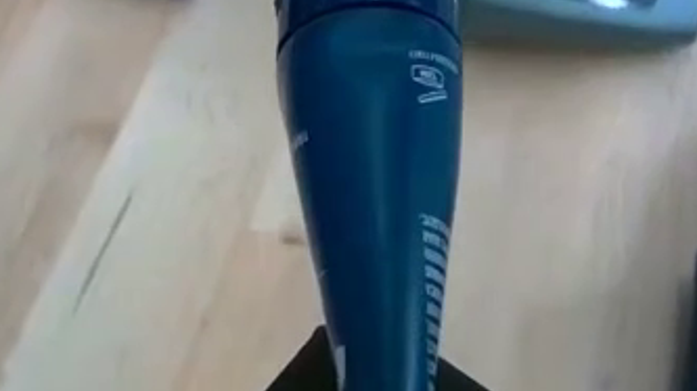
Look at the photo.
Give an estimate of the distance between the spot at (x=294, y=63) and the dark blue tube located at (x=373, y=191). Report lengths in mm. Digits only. 25
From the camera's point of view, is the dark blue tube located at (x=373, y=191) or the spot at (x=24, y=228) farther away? spot at (x=24, y=228)
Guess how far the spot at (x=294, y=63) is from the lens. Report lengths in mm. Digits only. 99
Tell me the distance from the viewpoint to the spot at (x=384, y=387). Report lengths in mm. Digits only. 75
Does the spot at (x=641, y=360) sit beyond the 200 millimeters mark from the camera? No
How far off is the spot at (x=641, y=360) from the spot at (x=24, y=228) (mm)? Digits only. 163
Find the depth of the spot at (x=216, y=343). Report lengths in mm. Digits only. 167
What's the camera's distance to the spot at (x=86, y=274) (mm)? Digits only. 175
